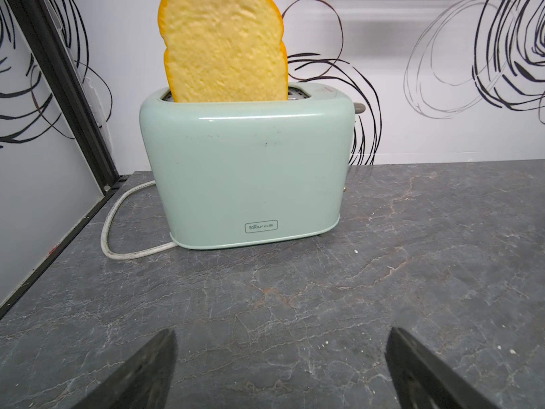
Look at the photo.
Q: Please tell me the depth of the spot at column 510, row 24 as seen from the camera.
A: 40.4 cm.
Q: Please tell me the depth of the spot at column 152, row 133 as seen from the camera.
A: 21.1 cm.
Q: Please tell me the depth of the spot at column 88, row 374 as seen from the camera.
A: 19.1 cm.
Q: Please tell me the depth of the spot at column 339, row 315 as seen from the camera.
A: 22.5 cm.
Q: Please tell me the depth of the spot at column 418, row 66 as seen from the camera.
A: 43.8 cm.
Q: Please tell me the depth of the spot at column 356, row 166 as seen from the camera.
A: 48.3 cm.
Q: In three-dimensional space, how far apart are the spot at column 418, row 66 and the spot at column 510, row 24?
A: 16.4 cm.
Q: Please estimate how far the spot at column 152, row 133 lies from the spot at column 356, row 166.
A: 39.7 cm.
